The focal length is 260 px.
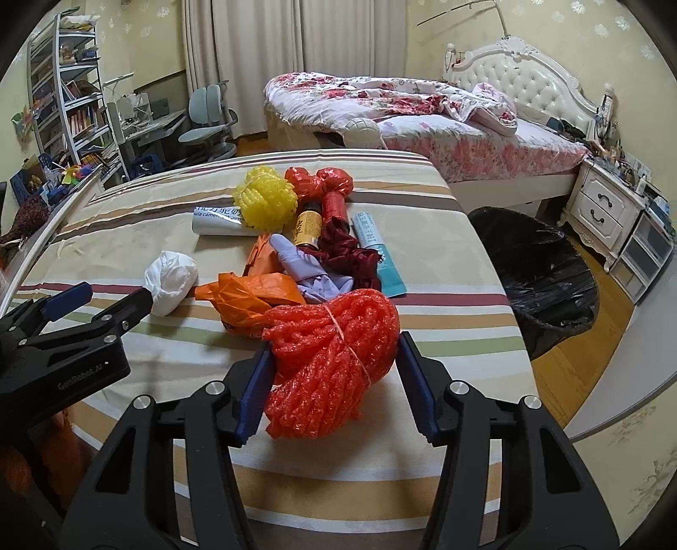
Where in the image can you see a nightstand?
[609,207]

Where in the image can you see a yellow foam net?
[265,203]

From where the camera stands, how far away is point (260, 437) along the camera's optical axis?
0.12m

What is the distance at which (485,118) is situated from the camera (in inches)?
27.70

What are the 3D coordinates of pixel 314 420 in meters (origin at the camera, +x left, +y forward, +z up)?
(0.009, 0.087, -0.055)

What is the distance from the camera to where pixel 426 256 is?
0.22 meters

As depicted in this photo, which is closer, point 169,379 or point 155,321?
point 169,379

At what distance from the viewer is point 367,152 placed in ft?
1.33

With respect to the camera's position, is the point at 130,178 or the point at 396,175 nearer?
the point at 396,175

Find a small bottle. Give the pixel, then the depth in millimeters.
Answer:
(307, 224), 218 millimeters

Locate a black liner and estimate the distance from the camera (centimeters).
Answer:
(546, 271), 38.4 centimeters

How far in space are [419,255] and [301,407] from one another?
0.17m

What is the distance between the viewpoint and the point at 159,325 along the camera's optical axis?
17.0 cm

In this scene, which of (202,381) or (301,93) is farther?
(301,93)

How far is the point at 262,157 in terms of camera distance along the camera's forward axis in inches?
16.27

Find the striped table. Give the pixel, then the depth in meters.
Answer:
(381, 487), 0.100 meters

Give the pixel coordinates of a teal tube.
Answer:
(385, 261)

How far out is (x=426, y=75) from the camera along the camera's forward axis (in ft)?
7.98

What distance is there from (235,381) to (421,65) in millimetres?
3720

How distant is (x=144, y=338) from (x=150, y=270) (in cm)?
5.5

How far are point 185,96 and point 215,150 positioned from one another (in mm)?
822

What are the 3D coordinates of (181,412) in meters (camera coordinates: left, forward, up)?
(0.050, 0.063, -0.044)

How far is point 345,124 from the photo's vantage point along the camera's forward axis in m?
0.61
